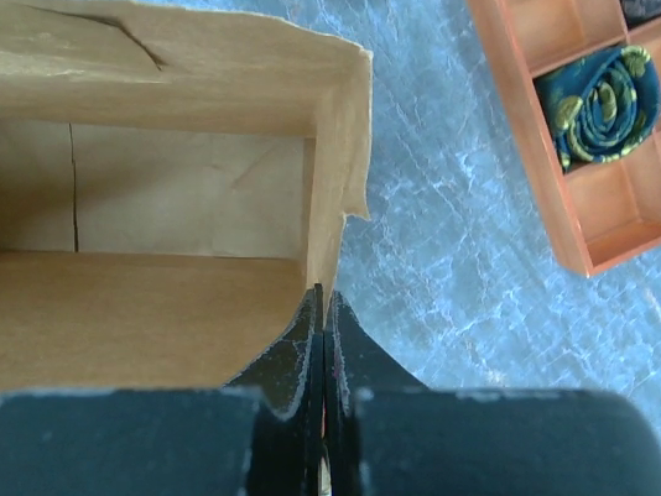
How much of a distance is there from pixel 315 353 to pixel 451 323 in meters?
0.374

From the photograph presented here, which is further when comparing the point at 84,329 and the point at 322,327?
the point at 84,329

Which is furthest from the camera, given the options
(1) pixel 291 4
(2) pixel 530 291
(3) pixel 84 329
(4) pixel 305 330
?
(2) pixel 530 291

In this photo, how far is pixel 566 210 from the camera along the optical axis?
391mm

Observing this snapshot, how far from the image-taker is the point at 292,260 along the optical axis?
0.406m

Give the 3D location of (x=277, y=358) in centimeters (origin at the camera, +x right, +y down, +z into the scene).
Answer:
(-1.0, 2.1, 9.3)

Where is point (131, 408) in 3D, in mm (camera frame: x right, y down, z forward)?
(-14, 11, 34)

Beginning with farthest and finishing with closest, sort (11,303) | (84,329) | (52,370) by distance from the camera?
1. (11,303)
2. (84,329)
3. (52,370)

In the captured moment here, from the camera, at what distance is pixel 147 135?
14.75 inches

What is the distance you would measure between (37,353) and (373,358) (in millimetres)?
208

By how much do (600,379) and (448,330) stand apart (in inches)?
6.71

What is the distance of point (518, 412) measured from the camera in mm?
34

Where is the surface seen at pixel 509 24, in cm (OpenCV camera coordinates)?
(13.4, -16.7, 35.4)

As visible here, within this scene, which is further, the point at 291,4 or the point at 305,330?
the point at 291,4

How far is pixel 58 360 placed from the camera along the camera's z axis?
8.97 inches

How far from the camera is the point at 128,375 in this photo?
0.718 feet

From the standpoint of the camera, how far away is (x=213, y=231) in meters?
0.400

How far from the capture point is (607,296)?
0.463m

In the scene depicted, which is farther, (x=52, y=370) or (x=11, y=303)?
(x=11, y=303)

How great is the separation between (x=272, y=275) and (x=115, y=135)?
0.164m

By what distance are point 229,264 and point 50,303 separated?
133 millimetres

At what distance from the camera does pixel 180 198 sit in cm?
39.1

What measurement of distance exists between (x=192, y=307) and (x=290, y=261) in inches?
4.65
